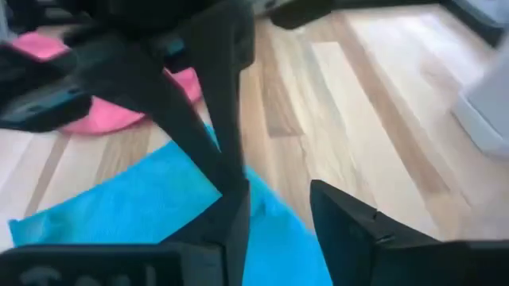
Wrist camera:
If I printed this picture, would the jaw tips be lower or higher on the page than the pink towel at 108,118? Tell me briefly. In the picture, the jaw tips appear lower than the pink towel at 108,118.
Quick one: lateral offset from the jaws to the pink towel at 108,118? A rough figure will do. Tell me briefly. 7 inches to the left.
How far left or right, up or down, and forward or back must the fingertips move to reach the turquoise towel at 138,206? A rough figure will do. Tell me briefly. 5 inches to the left, 3 inches down and 4 inches forward.
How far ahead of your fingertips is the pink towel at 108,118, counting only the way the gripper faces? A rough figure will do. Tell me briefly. 8 inches from the fingertips.
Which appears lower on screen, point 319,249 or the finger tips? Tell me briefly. Point 319,249 is lower in the photo.
